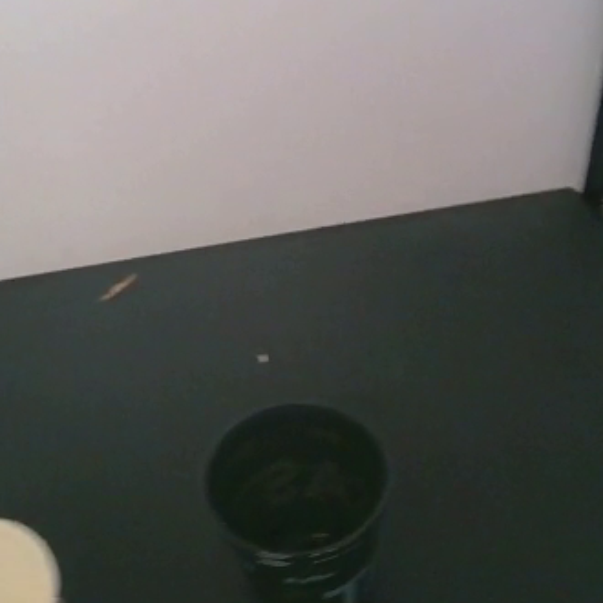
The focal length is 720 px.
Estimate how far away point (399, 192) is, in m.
0.673
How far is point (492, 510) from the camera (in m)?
0.412
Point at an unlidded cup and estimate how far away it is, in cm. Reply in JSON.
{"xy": [296, 477], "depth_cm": 39.0}
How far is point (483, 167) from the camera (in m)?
0.668
